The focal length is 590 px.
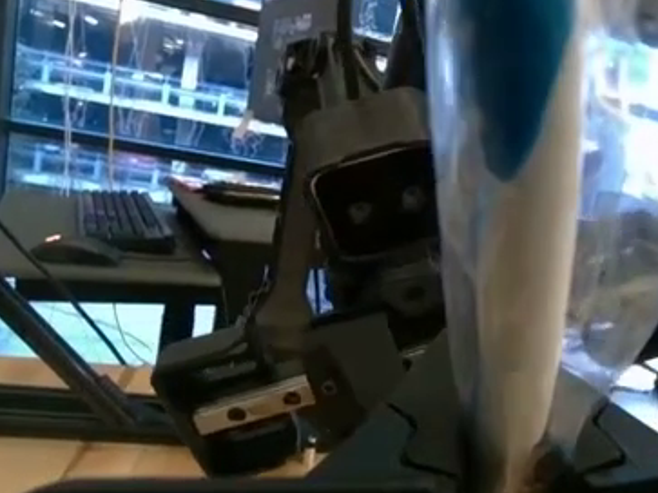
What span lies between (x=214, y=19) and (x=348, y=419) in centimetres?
345.3

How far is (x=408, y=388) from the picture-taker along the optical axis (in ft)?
0.25

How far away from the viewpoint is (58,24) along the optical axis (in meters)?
3.34

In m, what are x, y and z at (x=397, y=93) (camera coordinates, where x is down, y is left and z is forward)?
(-0.052, -0.024, 0.198)

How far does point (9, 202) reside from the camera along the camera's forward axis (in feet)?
4.33

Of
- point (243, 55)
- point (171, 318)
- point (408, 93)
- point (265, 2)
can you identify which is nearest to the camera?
point (408, 93)

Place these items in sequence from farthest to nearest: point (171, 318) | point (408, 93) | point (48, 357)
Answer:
point (171, 318) > point (48, 357) > point (408, 93)

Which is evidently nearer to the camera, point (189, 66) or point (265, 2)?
point (265, 2)

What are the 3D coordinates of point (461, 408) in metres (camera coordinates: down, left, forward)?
(0.020, -0.016, 0.070)

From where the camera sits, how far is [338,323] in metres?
0.19

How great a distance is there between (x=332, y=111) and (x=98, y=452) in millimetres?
541

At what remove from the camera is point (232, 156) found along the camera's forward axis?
3.48 metres

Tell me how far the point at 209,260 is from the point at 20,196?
510 millimetres

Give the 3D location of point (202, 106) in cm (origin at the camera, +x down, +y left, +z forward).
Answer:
(-78.1, 68.5, 342.7)

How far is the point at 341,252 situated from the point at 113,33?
3532mm

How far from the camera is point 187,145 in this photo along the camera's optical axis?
3469 mm

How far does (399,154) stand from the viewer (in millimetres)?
184

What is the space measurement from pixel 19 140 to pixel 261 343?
365.8 centimetres

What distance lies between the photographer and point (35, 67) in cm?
337.6

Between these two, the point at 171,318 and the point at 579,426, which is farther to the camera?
the point at 171,318

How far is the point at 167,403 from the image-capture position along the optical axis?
21.1cm

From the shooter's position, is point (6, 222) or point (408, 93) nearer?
point (408, 93)

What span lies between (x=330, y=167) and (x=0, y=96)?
3707 millimetres
